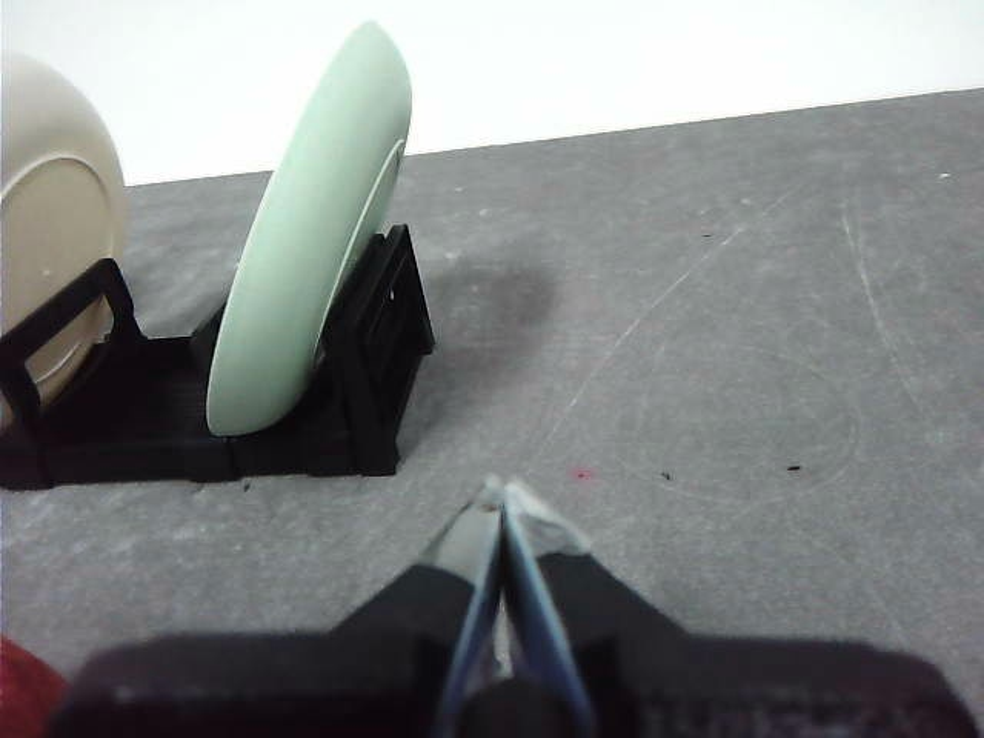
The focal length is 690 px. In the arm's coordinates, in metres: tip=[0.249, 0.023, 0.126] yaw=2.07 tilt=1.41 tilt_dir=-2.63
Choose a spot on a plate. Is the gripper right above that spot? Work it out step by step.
Plate: pixel (326, 199)
Spot straight below the gripper: below the image
Offset right in the image ≈ -0.061 m
Offset up in the image ≈ 0.141 m
Image right, in the arm's axes = (cos(yaw), sin(yaw)) = (cos(2.07), sin(2.07)) = (-0.479, 0.878)
Image up, in the arm's axes = (-sin(yaw), cos(yaw)) = (-0.878, -0.479)
Move = offset right × image right + offset up × image up = -0.061 × (-0.479, 0.878) + 0.141 × (-0.878, -0.479) = (-0.095, -0.121) m
New position = tip + move = (0.249, 0.023) + (-0.095, -0.121) = (0.154, -0.098) m
Length of the move = √((-0.095)² + (-0.121)²) = 0.154 m
Lined up (within 0.02 m)? 0.154 ≥ 0.02, so no
